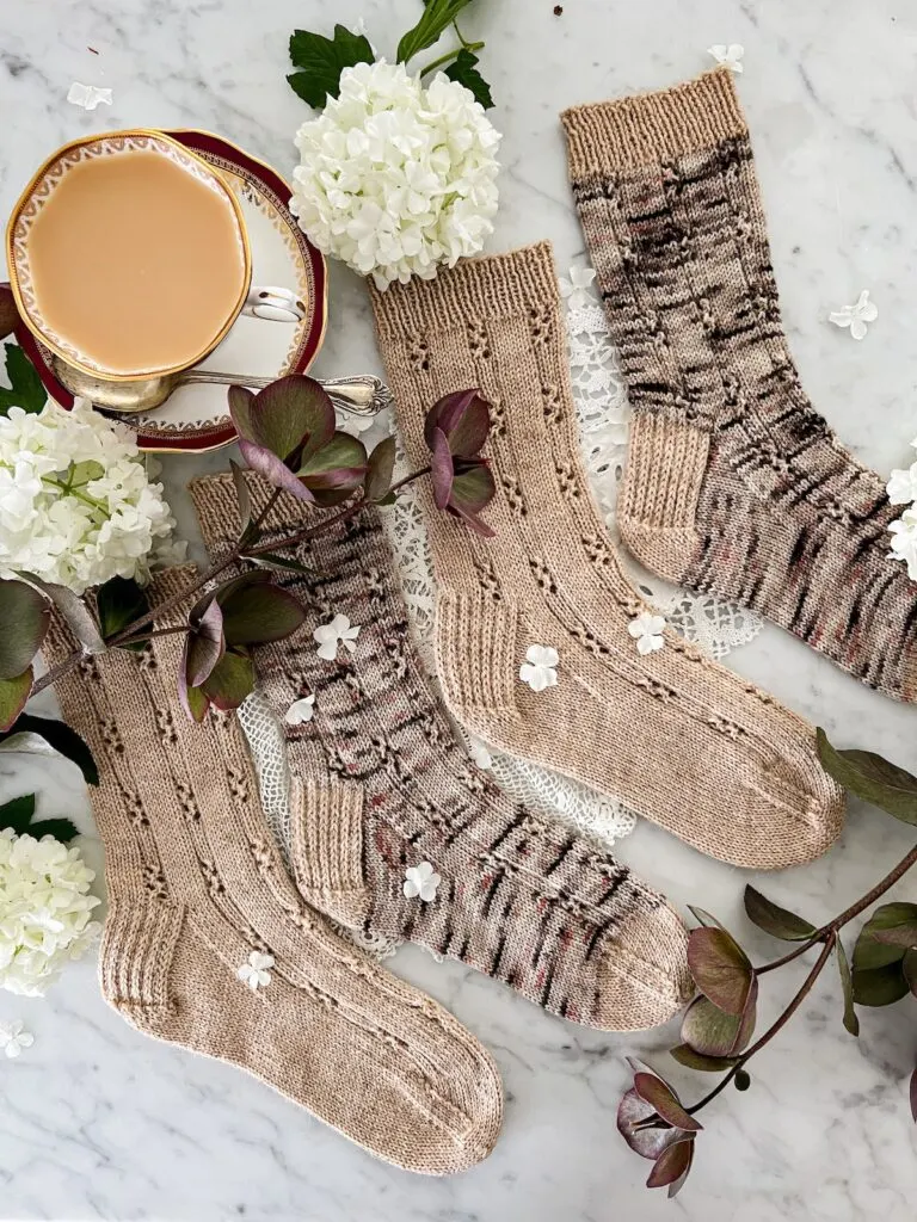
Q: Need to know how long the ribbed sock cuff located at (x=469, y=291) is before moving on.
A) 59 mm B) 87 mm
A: B
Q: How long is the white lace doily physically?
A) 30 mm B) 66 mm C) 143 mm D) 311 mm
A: D
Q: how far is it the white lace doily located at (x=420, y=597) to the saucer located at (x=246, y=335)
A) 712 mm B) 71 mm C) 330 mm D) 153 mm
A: D
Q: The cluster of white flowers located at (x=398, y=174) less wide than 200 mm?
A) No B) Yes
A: B
